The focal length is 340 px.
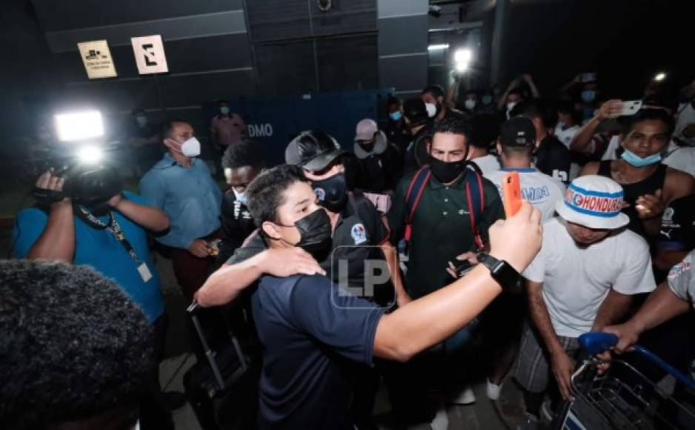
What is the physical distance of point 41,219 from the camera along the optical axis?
2086mm

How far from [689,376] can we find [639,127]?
6.57 ft

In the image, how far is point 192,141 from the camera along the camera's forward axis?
3.53m

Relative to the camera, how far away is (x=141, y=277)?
252 cm

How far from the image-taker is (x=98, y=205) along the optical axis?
2281 millimetres

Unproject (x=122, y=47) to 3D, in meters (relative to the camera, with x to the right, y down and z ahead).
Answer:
(-7.86, -5.87, 11.87)

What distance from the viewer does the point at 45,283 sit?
626 mm

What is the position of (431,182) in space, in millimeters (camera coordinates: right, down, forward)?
(724, -284, 2922)

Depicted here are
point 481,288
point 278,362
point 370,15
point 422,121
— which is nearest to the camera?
point 481,288

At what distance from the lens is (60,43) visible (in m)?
12.3

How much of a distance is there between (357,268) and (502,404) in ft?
6.75

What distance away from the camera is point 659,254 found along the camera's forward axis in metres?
2.57

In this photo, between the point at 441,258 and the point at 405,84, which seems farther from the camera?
the point at 405,84

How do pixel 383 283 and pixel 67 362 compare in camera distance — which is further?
pixel 383 283

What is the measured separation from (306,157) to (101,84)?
1364 cm

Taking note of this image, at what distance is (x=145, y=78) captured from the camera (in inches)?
474

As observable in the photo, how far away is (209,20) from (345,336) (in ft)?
41.9

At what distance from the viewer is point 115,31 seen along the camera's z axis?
38.4ft

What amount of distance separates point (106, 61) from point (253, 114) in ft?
21.9

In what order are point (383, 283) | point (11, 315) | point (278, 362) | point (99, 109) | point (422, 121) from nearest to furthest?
point (11, 315)
point (278, 362)
point (383, 283)
point (422, 121)
point (99, 109)

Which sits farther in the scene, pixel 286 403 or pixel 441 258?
pixel 441 258

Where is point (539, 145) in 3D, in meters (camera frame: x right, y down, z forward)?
(2.33, -0.84, 4.12)

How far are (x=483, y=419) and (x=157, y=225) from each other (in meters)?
3.19
